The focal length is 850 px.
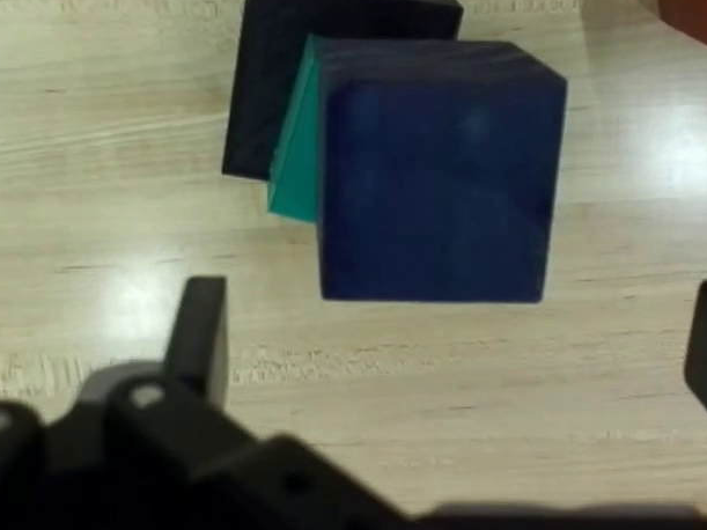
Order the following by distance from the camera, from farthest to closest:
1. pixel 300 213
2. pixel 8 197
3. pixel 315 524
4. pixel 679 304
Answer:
pixel 679 304
pixel 8 197
pixel 300 213
pixel 315 524

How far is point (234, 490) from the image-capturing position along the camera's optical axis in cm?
8.9

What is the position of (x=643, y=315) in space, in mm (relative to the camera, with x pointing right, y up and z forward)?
(127, -22, 383)

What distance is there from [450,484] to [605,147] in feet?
0.59

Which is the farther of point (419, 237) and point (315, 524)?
point (419, 237)

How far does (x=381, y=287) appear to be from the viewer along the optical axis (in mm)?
190

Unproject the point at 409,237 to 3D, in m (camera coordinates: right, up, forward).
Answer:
(0.012, 0.006, 0.185)

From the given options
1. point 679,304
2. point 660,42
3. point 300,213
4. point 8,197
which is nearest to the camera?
point 300,213

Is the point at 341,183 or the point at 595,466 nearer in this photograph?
the point at 341,183

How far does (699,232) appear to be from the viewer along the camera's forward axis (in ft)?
1.20

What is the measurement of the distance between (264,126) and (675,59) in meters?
0.17

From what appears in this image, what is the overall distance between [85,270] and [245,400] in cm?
9.7

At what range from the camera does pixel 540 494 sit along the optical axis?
428mm

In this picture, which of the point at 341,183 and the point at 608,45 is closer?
the point at 341,183

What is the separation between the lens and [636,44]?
32.9cm

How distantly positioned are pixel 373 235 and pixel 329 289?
0.053 feet

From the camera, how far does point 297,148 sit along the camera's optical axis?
0.743ft

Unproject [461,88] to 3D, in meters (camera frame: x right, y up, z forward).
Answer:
(0.022, 0.036, 0.173)

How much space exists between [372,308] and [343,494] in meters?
0.29

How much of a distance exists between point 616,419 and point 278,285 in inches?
6.72

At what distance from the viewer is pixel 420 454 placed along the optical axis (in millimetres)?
416

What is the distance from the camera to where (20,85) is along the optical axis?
0.33m

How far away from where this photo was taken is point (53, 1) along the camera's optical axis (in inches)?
12.50
